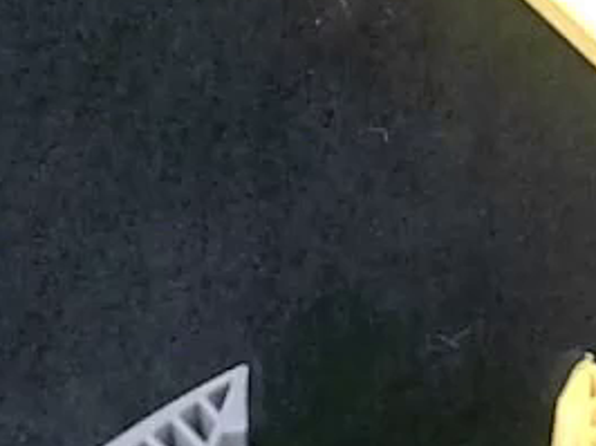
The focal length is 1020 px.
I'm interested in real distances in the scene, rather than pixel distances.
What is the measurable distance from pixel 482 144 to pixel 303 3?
1.25 inches

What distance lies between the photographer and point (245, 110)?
141mm

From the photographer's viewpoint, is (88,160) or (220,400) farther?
(88,160)

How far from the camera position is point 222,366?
136 millimetres

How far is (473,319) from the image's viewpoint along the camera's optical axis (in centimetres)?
13.4

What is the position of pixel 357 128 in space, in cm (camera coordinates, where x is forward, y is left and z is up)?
(14.0, -0.8, 1.3)

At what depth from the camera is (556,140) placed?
0.137 m

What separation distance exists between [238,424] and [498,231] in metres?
0.046

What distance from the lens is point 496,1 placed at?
0.461 feet

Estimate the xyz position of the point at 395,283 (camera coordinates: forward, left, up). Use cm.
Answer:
(13.6, -1.3, -0.8)

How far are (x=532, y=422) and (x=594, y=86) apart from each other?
0.046m

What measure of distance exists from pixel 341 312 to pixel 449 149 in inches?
1.05

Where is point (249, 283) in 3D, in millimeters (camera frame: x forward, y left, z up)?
(137, 7, -8)

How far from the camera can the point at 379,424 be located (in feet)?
0.437

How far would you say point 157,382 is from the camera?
0.136 metres

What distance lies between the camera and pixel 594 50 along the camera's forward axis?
13.7cm

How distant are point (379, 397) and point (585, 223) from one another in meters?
0.036

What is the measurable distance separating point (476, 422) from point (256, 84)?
2.15 inches

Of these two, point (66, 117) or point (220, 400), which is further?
point (66, 117)

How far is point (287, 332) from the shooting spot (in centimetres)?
13.6
